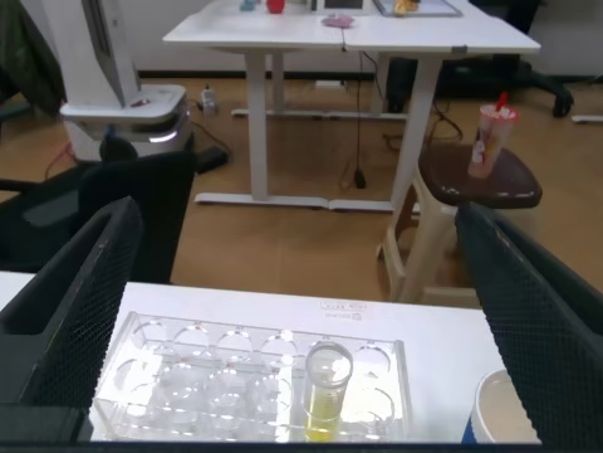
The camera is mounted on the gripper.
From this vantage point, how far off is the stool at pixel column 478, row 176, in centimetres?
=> 113.6
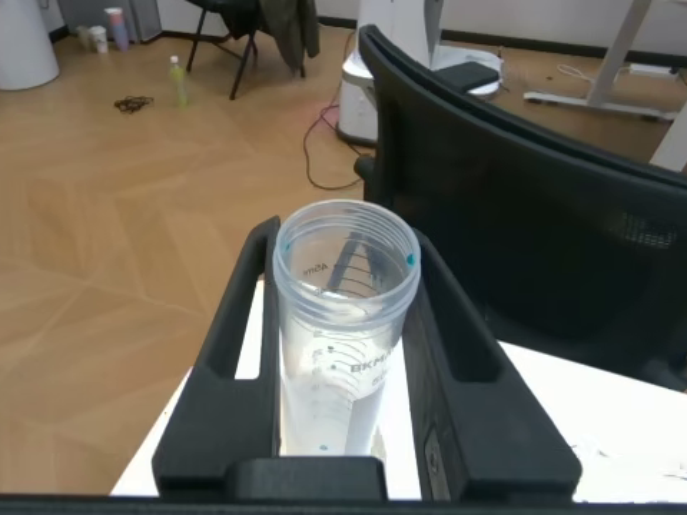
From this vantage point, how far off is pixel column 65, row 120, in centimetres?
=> 192.1
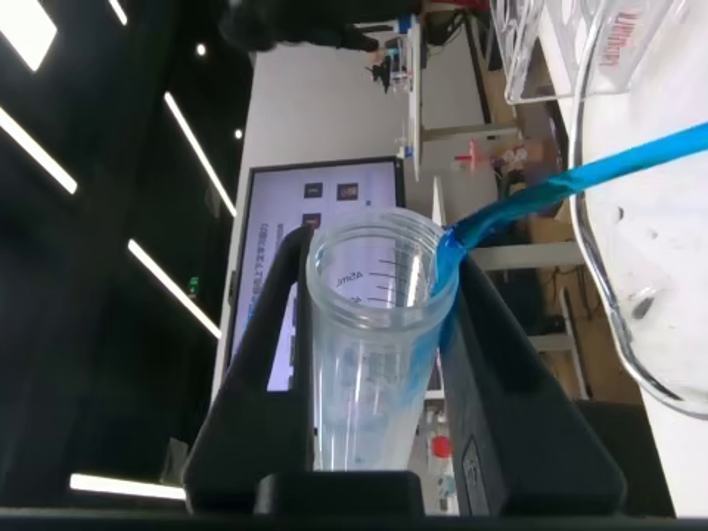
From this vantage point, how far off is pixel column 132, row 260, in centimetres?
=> 464.6
